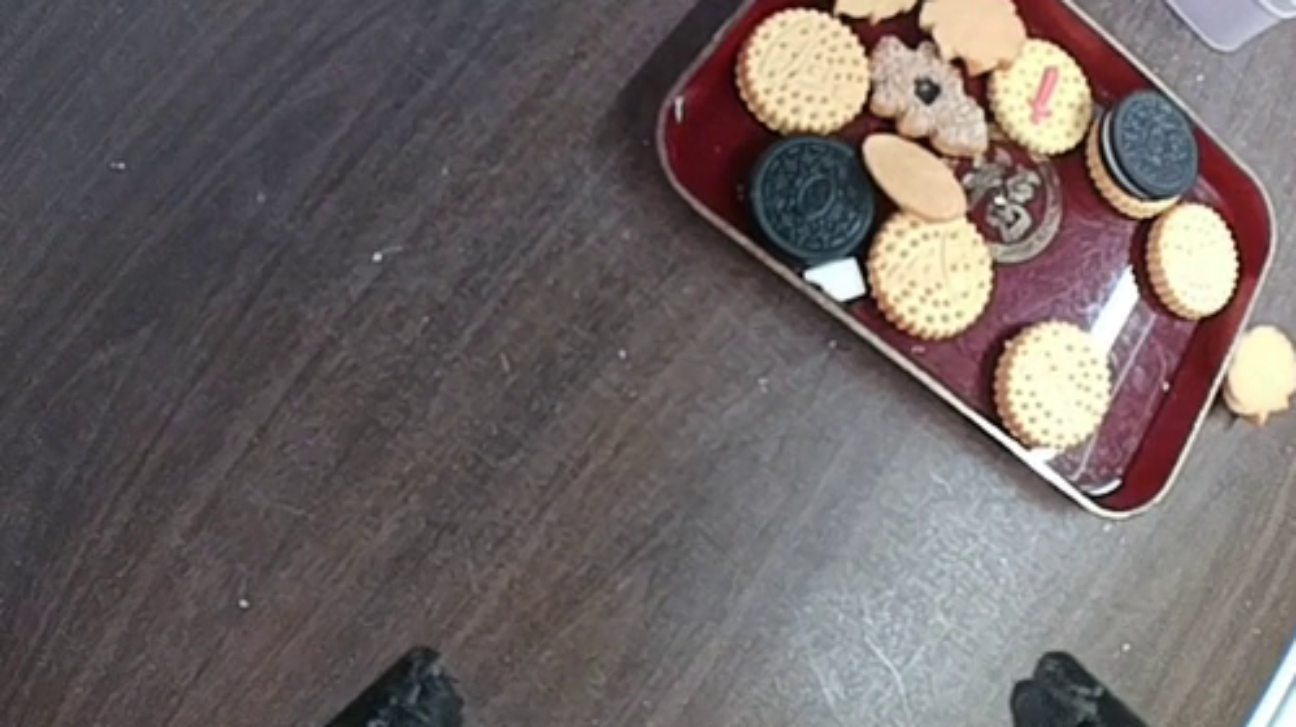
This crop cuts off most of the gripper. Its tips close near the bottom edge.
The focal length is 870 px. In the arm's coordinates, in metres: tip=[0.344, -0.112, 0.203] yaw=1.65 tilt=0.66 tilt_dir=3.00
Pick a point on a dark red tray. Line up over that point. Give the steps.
Dark red tray: pixel (1066, 253)
Where the gripper would land: (639, 531)
Offset right in the picture: about 0.167 m
Offset up in the picture: about 0.101 m
Picture right, in the arm's axes = (cos(yaw), sin(yaw)) = (cos(1.65), sin(1.65)) = (-0.079, 0.997)
Picture up, in the arm's axes = (-sin(yaw), cos(yaw)) = (-0.997, -0.079)
Move = offset right * picture right + offset up * picture up = 0.167 * (-0.079, 0.997) + 0.101 * (-0.997, -0.079) = (-0.114, 0.159) m
Target = tip + move = (0.344, -0.112) + (-0.114, 0.159) = (0.230, 0.047) m
Distance to move = sqrt((-0.114)^2 + 0.159^2) = 0.196 m
Lined up before the move (within 0.02 m)? 0.196 >= 0.02, so no
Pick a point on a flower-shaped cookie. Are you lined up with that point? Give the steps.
Flower-shaped cookie: pixel (923, 97)
Where the gripper would land: (639, 531)
Offset right in the picture: about 0.103 m
Offset up in the picture: about 0.156 m
Picture right, in the arm's axes = (cos(yaw), sin(yaw)) = (cos(1.65), sin(1.65)) = (-0.079, 0.997)
Picture up, in the arm's axes = (-sin(yaw), cos(yaw)) = (-0.997, -0.079)
Move = offset right * picture right + offset up * picture up = 0.103 * (-0.079, 0.997) + 0.156 * (-0.997, -0.079) = (-0.164, 0.090) m
Target = tip + move = (0.344, -0.112) + (-0.164, 0.090) = (0.180, -0.022) m
Distance to move = sqrt((-0.164)^2 + 0.090^2) = 0.187 m
Lined up (within 0.02 m)? 0.187 >= 0.02, so no
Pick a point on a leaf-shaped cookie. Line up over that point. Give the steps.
Leaf-shaped cookie: pixel (975, 24)
Where the gripper would land: (639, 531)
Offset right in the picture: about 0.124 m
Offset up in the picture: about 0.186 m
Picture right, in the arm's axes = (cos(yaw), sin(yaw)) = (cos(1.65), sin(1.65)) = (-0.079, 0.997)
Picture up, in the arm's axes = (-sin(yaw), cos(yaw)) = (-0.997, -0.079)
Move = offset right * picture right + offset up * picture up = 0.124 * (-0.079, 0.997) + 0.186 * (-0.997, -0.079) = (-0.195, 0.109) m
Target = tip + move = (0.344, -0.112) + (-0.195, 0.109) = (0.149, -0.003) m
Distance to move = sqrt((-0.195)^2 + 0.109^2) = 0.223 m
Lined up before the move (within 0.02 m)? 0.223 >= 0.02, so no
